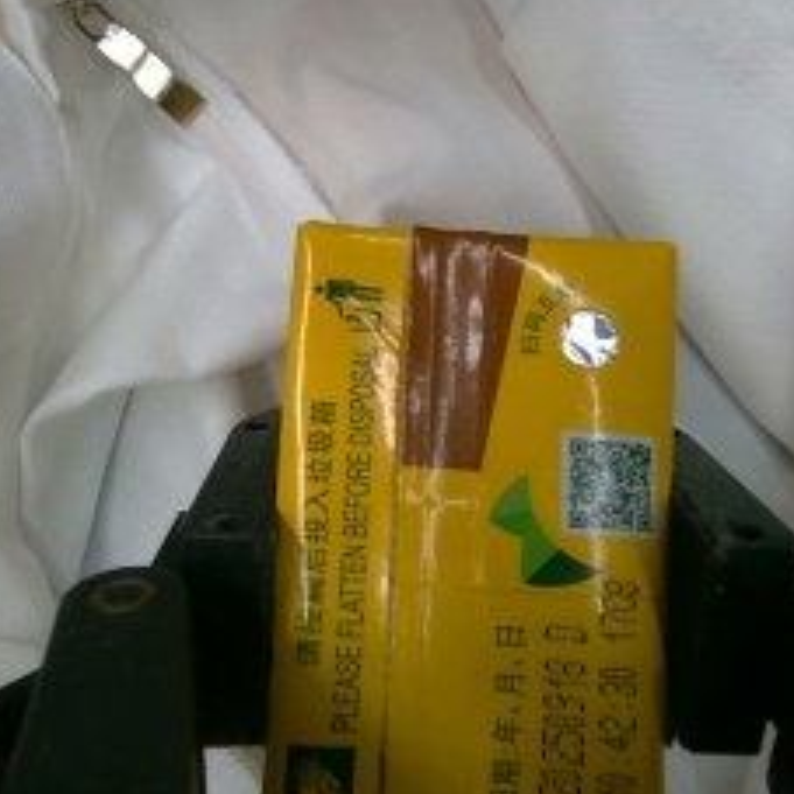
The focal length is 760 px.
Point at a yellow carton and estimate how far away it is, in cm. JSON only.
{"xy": [466, 690], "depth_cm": 6.8}
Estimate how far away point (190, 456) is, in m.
0.17
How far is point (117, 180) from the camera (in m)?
0.17
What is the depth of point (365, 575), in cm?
7.1
